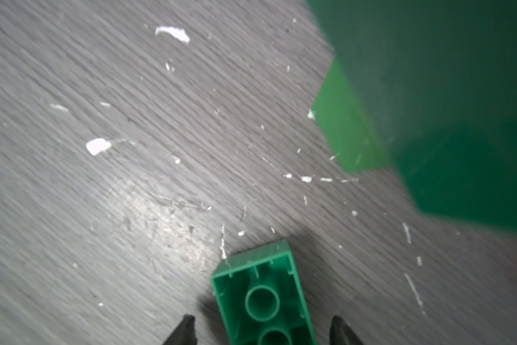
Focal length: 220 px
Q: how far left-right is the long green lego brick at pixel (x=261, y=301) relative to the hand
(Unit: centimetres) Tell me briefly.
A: My estimate is 0.3 cm to the left.
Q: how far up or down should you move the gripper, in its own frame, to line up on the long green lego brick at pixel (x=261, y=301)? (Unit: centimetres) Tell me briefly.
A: 1.6 cm up in the tool frame.
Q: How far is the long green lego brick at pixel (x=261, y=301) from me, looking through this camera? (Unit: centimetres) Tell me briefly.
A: Roughly 8.7 cm from the viewpoint.
